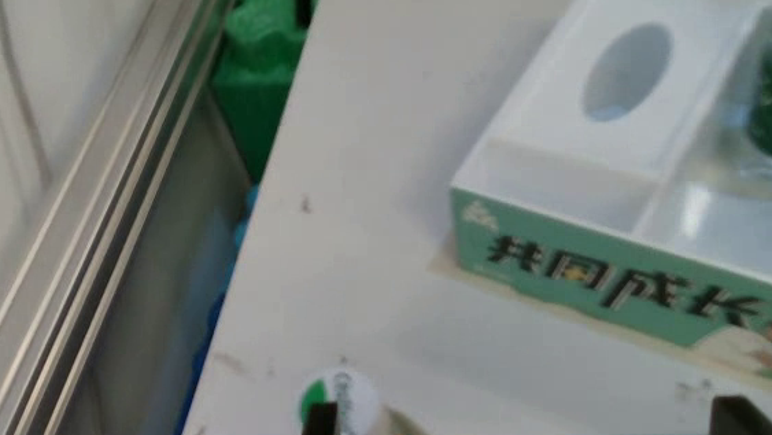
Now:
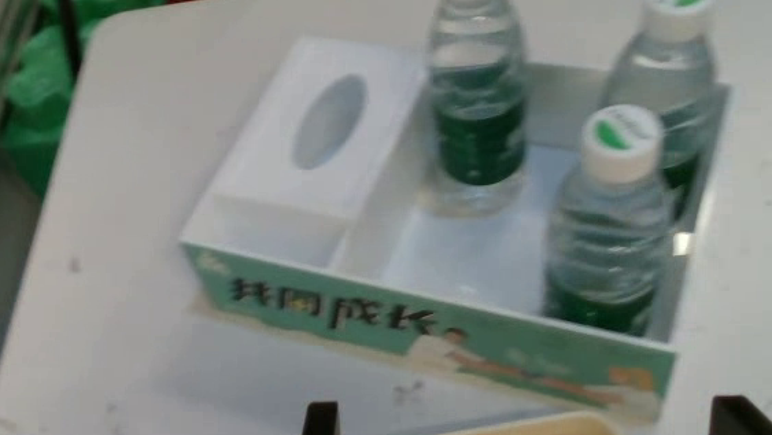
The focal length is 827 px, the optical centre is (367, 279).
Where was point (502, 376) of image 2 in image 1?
out of view
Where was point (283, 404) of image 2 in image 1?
[538, 382]
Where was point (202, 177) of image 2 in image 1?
[446, 127]
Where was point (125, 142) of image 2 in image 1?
[362, 83]
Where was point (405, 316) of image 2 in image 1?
[716, 300]
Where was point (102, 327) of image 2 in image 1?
[333, 273]
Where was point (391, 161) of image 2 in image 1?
[703, 121]
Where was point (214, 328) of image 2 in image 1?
[458, 289]
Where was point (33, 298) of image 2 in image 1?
[261, 234]
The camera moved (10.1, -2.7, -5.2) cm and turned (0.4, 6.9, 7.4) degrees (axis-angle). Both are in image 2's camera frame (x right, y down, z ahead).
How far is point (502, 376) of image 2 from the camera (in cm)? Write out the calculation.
In image 1: out of view, so can't triangulate
Depth by eye ≈ 50.5 cm
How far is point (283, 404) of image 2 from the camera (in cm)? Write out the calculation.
In image 1: (538, 382)
Lens distortion: small
Corrected for the turn = (538, 382) rotated by (-0.4, -6.9, -7.4) degrees = (448, 370)
Disparity in x = 448 - 283 = 165 px
Pixels from centre = 448 - 367 = 81 px
Depth = (focal length × move right - pixels from centre × move ahead) / disparity = (827 × 10.1 - 81 × (-5.2)) / 165 = (8352.7 - (-421.2)) / 165 = 8773.9 / 165 = 53.2 cm
